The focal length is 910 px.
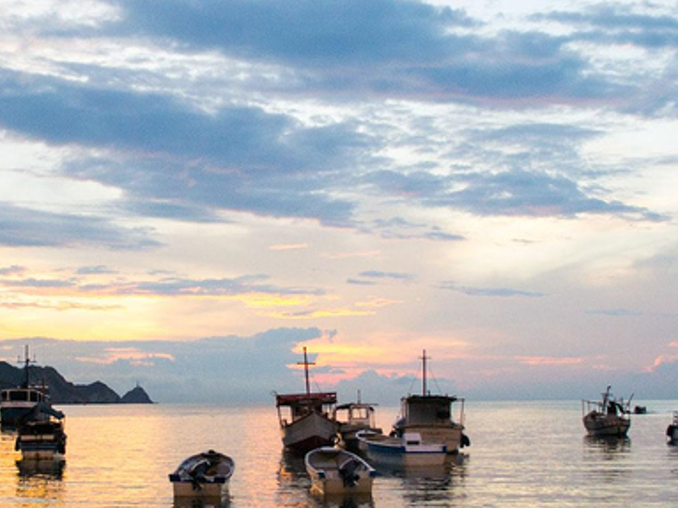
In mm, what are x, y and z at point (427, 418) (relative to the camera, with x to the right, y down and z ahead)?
(5514, 10319, 56025)

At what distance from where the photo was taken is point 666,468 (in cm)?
5038

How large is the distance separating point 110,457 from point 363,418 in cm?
2140

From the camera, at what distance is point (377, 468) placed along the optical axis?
48.8 meters

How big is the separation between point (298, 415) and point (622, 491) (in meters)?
34.9

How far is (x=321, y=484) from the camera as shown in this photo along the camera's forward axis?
34.2m

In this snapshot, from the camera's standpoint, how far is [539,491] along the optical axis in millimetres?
38091

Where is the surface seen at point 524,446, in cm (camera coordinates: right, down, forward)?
(1563, 1631, 7550)

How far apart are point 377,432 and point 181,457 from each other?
49.0 ft

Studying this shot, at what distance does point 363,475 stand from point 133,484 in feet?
44.9

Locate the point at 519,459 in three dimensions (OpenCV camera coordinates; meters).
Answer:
(11.97, 13.67, 59.42)

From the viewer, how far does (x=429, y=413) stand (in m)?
56.2

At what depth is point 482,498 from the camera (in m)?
35.0

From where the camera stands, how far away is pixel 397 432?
196 ft

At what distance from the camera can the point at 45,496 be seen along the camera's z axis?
3615 centimetres

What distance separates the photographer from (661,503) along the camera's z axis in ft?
108
